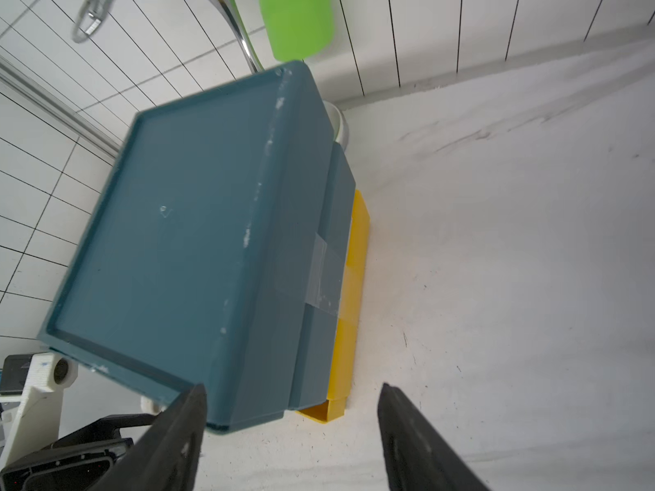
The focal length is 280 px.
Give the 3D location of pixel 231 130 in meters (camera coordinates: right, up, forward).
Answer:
(-0.070, 0.078, 0.192)

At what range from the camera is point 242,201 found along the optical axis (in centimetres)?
16.3

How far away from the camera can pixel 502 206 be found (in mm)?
336

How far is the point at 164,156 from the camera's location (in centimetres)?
21.2

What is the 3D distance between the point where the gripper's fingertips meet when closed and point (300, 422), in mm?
263

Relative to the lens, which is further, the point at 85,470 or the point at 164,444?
the point at 85,470

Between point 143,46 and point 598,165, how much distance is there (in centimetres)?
67.8

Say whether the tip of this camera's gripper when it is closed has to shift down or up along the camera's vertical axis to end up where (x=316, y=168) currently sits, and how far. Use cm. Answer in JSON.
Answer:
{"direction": "up", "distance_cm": 10.4}

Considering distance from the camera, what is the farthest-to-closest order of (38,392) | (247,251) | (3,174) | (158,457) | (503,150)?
(3,174) → (503,150) → (38,392) → (247,251) → (158,457)

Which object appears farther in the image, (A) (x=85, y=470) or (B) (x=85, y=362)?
(A) (x=85, y=470)

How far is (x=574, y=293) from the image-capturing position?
0.938 ft

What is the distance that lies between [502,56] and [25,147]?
93.2 centimetres

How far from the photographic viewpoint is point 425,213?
364mm

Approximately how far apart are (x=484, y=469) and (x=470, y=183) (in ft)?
0.898

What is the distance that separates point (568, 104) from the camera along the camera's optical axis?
1.170 ft

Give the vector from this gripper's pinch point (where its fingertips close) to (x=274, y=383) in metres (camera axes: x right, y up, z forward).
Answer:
(-0.020, -0.024, 0.063)

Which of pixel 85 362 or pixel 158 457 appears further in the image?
pixel 85 362

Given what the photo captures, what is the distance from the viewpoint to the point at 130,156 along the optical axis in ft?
0.753

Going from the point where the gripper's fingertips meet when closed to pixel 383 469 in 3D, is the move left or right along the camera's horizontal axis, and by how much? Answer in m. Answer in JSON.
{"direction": "right", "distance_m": 0.065}

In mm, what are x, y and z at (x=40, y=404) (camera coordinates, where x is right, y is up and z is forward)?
(-255, -132, 213)

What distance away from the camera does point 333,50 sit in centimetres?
43.9

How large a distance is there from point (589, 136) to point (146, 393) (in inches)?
18.16

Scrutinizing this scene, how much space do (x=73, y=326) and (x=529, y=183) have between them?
451 mm

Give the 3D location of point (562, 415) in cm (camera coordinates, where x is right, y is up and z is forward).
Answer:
(19.4, -13.3, 25.7)

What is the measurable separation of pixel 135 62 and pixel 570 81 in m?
0.684

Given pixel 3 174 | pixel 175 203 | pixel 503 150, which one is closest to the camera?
pixel 175 203

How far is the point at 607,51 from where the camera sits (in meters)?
0.367
